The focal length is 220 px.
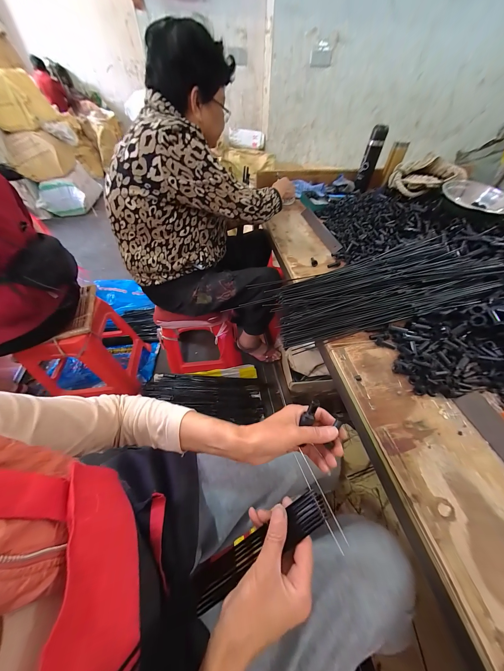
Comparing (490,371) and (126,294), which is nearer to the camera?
(490,371)

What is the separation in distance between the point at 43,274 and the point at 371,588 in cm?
109.2

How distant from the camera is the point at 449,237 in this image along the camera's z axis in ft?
2.169

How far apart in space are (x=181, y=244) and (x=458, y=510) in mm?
843

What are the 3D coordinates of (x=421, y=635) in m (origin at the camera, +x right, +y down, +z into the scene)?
(0.494, 0.878, 0.633)

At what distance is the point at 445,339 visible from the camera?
0.445m

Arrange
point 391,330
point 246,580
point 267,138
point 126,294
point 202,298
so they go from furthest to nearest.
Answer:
point 267,138 → point 126,294 → point 202,298 → point 391,330 → point 246,580

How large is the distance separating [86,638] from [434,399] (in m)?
0.509

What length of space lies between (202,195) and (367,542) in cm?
83.2

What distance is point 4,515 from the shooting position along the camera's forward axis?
0.496 ft

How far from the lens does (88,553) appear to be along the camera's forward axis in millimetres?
175

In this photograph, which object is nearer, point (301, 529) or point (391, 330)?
point (301, 529)

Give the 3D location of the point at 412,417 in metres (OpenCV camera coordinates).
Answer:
(0.273, 0.140, 0.369)

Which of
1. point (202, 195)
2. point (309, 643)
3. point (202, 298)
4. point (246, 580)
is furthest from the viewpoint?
point (202, 298)

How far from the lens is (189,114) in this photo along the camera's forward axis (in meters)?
0.601

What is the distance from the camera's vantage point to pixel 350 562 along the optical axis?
311 millimetres

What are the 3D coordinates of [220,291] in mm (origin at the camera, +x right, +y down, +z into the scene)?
(-107, -151, 748)

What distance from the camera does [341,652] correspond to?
0.263m

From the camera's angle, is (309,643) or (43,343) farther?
(43,343)

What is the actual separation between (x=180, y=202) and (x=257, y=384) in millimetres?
883

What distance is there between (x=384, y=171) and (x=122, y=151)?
41.26 inches

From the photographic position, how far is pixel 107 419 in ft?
1.041

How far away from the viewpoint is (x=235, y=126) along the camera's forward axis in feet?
6.164
